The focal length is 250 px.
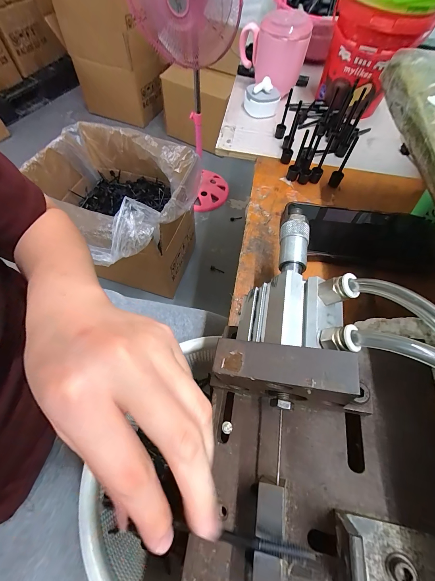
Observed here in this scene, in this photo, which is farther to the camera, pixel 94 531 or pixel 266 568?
pixel 94 531

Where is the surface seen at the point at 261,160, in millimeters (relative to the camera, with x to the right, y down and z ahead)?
(64, -188, 361)

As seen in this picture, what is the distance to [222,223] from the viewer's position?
124.4 cm

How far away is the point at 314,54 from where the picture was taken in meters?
0.510

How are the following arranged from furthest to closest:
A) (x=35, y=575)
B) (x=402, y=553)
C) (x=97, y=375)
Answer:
1. (x=35, y=575)
2. (x=402, y=553)
3. (x=97, y=375)

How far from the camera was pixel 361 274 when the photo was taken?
0.278 metres

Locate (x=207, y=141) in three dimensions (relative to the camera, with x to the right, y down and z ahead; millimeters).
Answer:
(-58, -854, 1429)

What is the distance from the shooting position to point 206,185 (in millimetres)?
1290

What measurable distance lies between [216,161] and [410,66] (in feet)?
4.615

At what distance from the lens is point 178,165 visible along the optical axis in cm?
78.4

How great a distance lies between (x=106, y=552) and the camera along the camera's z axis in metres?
0.308

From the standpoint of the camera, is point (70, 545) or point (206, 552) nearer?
point (206, 552)

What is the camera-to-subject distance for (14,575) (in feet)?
0.835

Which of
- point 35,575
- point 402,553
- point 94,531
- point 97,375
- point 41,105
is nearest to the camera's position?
point 97,375

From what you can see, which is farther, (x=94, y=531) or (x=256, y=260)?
(x=94, y=531)

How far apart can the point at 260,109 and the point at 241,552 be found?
1.696 feet

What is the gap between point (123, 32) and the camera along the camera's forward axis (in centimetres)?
120.0

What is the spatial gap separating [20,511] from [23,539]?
27mm

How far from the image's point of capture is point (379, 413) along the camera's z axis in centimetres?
16.2

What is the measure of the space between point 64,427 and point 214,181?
4.490 feet

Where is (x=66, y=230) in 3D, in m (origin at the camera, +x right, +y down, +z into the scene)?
(-0.157, -0.063, 0.259)

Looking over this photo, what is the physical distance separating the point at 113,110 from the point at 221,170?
0.745 metres

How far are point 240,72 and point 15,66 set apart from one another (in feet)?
6.418
